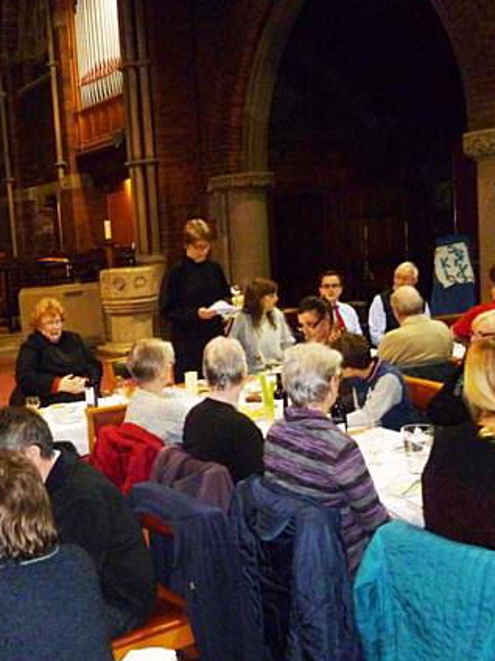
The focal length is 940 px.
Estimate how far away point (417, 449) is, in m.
3.676
